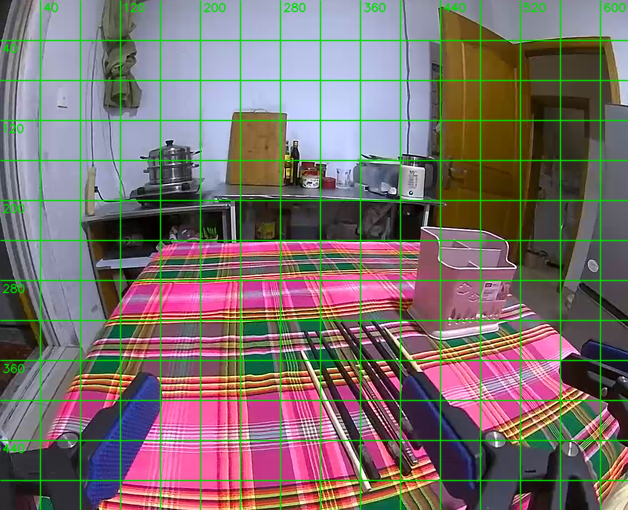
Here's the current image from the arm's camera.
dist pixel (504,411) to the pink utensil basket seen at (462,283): 18.1 cm.
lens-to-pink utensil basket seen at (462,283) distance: 38.5 cm.
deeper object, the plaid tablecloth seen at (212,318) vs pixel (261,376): The plaid tablecloth seen at (212,318).
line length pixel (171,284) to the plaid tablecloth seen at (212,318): 15.5 cm.
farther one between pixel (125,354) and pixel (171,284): Pixel (171,284).
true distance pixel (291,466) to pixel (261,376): 12.3 cm.
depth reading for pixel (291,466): 21.4 cm.
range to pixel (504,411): 26.9 cm.
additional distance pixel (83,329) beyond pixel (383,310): 65.3 cm.
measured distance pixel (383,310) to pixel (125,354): 38.7 cm.
